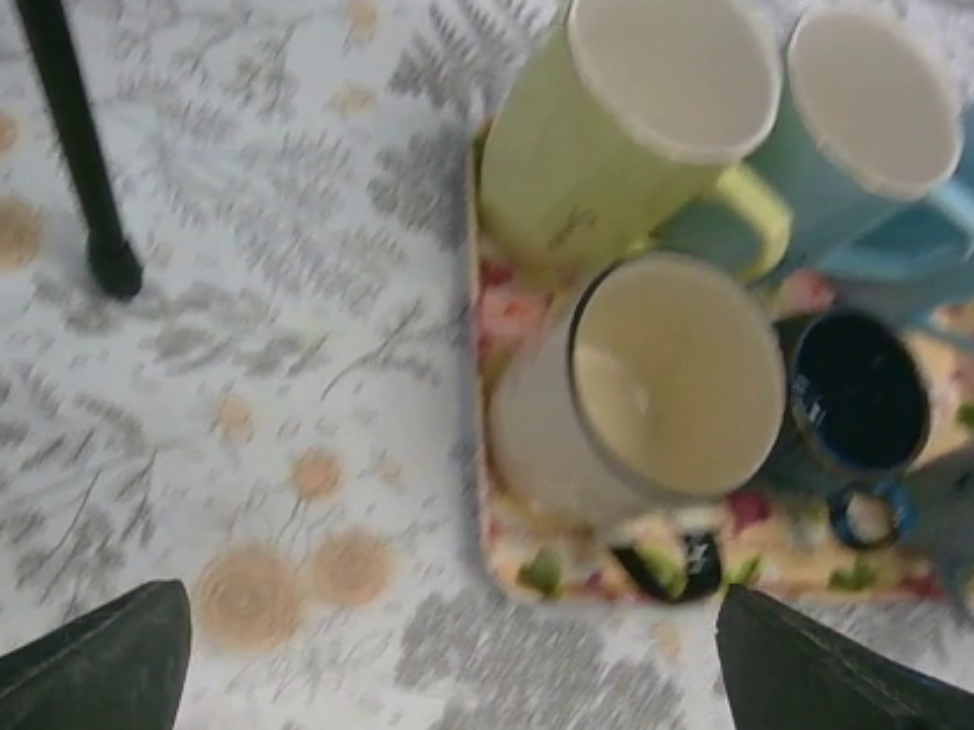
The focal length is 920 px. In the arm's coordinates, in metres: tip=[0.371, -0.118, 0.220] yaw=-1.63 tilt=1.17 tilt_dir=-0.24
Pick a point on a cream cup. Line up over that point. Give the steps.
Cream cup: pixel (656, 387)
Spot straight below the gripper: (246, 675)
Offset right in the image: about 0.159 m
Offset up in the image: about 0.123 m
Image right, in the arm's axes = (cos(yaw), sin(yaw)) = (cos(-1.63), sin(-1.63)) = (-0.059, -0.998)
Image up, in the arm's axes = (-sin(yaw), cos(yaw)) = (0.998, -0.059)
Move = offset right * image right + offset up * image up = 0.159 * (-0.059, -0.998) + 0.123 * (0.998, -0.059) = (0.113, -0.166) m
Goal = tip + move = (0.371, -0.118) + (0.113, -0.166) = (0.484, -0.284) m
Distance to move = sqrt(0.113^2 + (-0.166)^2) = 0.201 m
Already lined up (within 0.02 m)? 0.201 >= 0.02, so no
